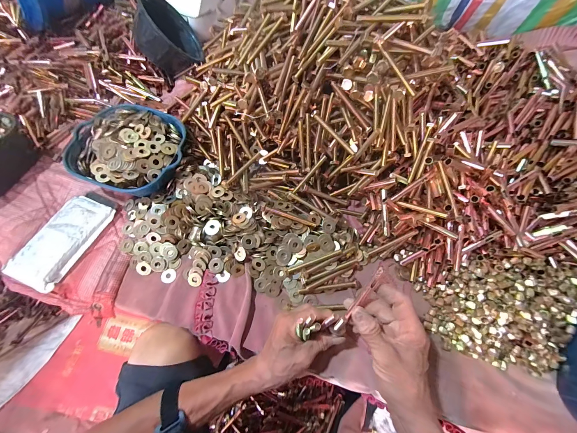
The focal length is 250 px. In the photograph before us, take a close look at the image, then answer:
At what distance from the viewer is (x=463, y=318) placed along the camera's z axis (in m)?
0.405

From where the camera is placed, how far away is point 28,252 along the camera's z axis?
40.3cm

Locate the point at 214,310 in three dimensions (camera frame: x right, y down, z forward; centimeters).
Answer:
(-12.5, 16.0, 41.5)

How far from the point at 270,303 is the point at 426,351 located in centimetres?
23.7

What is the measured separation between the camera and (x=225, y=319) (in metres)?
0.414

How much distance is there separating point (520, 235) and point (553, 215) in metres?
0.070

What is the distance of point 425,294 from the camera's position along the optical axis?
0.439 metres

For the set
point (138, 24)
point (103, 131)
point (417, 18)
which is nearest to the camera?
point (417, 18)

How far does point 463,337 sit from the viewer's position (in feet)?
1.308

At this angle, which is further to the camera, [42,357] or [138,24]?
[42,357]

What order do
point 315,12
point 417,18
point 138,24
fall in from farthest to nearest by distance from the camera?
1. point 138,24
2. point 315,12
3. point 417,18

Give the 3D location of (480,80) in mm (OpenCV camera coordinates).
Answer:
(404, -287, 516)

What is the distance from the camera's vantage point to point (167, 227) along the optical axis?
17.20 inches

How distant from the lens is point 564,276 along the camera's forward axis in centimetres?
41.5

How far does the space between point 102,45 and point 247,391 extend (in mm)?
780

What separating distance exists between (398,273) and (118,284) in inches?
19.53

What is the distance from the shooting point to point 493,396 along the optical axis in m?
0.386

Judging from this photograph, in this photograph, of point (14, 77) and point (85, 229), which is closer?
point (85, 229)

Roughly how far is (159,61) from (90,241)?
43.8 centimetres

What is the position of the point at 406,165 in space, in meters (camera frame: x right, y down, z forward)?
(0.218, -0.094, 0.452)

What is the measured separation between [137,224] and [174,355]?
235 millimetres

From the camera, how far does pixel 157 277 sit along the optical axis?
435 millimetres

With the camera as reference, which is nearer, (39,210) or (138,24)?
(39,210)
